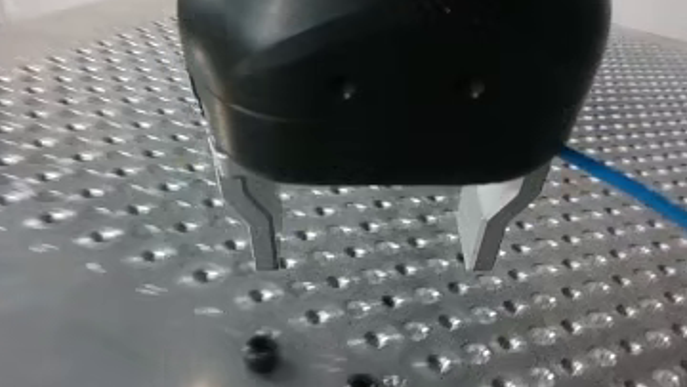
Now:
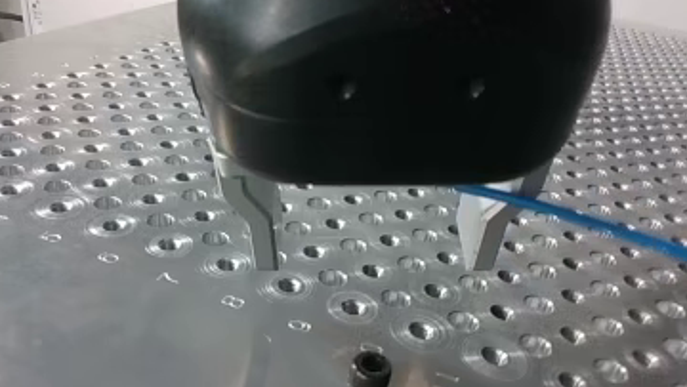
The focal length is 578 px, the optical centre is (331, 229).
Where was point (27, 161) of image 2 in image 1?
out of view
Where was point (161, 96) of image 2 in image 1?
[113, 91]
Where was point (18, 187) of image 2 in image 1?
out of view
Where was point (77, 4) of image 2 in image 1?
out of view
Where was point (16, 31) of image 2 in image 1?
out of view
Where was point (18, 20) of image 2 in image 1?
out of view
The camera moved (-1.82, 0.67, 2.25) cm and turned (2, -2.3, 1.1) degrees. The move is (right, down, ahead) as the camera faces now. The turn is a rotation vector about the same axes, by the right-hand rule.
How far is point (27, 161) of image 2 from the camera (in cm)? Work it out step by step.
Match in image 1: out of view, so can't triangulate
Estimated depth: about 20.9 cm
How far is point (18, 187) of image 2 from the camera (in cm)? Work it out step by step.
Match in image 1: out of view, so can't triangulate
Estimated depth: about 19.4 cm
